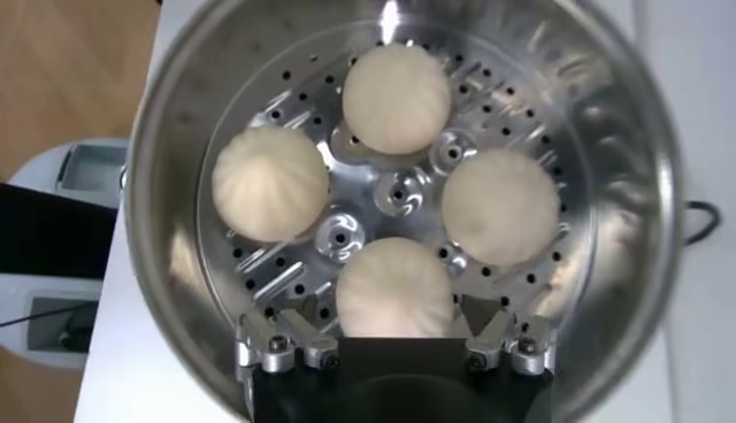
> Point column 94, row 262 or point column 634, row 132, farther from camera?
Point column 94, row 262.
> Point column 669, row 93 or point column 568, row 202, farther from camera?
Point column 669, row 93.
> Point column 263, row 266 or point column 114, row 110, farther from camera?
Point column 114, row 110.
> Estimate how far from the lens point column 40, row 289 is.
Approximately 87.6 centimetres.
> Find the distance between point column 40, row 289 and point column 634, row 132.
Approximately 115.1 centimetres.
